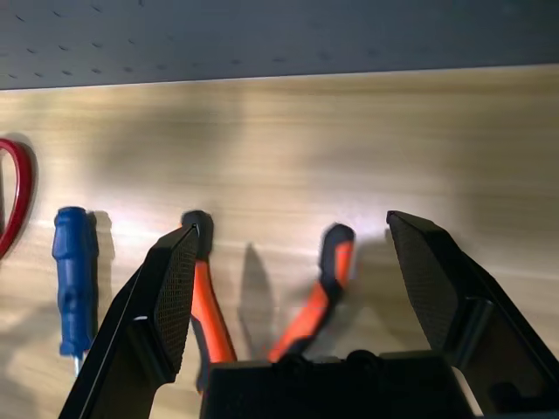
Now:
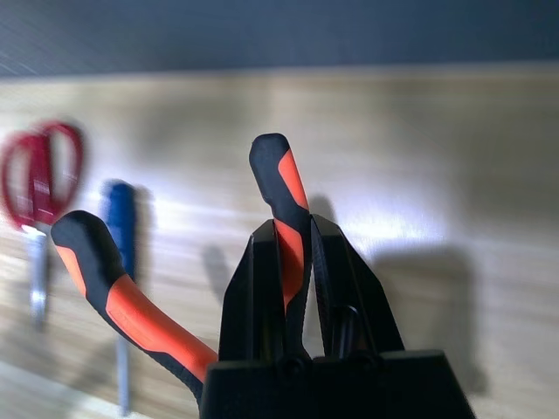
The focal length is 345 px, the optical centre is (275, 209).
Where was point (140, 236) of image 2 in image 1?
[99, 269]
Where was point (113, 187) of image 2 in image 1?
[67, 213]
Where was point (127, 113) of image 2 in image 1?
[83, 129]
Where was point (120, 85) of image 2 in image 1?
[75, 97]
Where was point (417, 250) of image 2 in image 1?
hidden
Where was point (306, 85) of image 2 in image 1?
[284, 92]
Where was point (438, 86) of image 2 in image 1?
[432, 90]
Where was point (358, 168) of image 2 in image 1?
[347, 184]
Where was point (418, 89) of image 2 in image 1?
[411, 94]
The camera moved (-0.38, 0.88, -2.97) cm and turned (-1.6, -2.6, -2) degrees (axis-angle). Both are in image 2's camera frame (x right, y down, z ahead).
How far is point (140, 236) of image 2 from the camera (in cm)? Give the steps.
Match in image 1: (99, 269)
Lens distortion: small
Without the rotation = (99, 269) rotated by (1.6, 2.6, 2) degrees = (117, 252)
Parallax in x = 117 − 140 = -23 px
Pixels from centre = 117 − 275 = -158 px
Depth = (focal length × move right − pixels from centre × move ahead) ÷ parallax = (345 × (-0.38) − (-158) × (-2.97)) ÷ (-23) = (-131.1 − 469.26) ÷ (-23) = -600.36 ÷ (-23) = 26.1 cm
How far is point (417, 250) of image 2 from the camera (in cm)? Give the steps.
Match in image 1: hidden, so can't triangulate
Depth ≈ 19.5 cm
